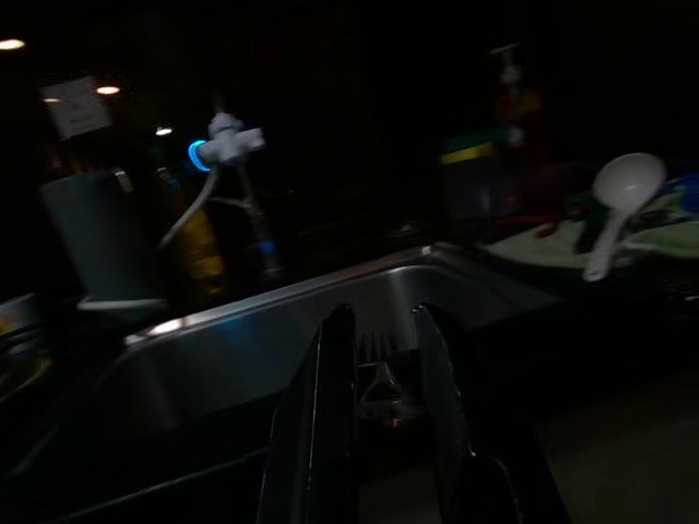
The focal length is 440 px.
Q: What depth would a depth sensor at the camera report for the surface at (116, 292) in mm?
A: 676
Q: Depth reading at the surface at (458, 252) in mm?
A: 625
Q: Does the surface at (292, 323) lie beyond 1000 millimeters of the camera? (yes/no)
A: No.
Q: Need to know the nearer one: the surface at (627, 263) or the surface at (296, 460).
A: surface at (296, 460)
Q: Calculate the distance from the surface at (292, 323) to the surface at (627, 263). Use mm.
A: 470
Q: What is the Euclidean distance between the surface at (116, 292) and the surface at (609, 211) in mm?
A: 690
